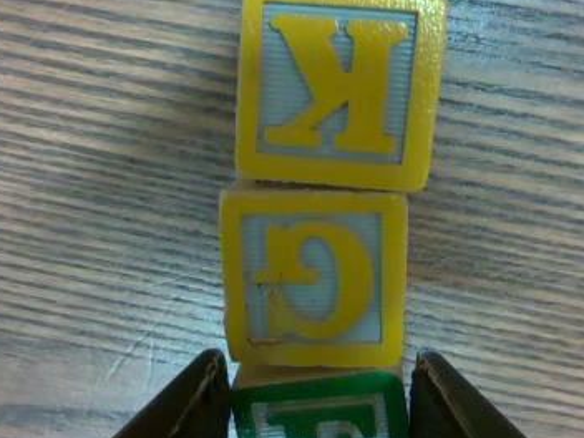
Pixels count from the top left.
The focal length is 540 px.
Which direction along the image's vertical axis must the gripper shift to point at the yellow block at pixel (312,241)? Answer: up
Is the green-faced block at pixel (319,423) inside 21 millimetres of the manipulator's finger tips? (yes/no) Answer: yes
